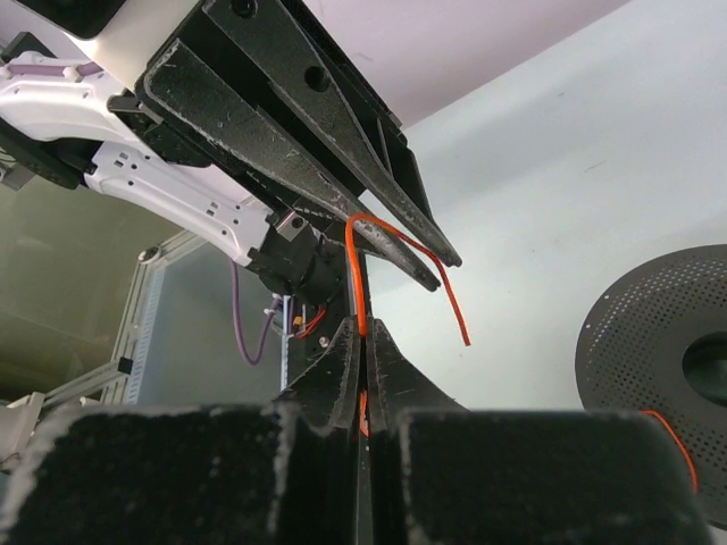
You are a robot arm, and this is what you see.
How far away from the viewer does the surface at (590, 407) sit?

339mm

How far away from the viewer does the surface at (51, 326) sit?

1463mm

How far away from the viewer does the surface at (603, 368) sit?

346mm

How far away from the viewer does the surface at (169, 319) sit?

865mm

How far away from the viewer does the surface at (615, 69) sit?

560mm

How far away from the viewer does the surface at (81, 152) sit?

453mm

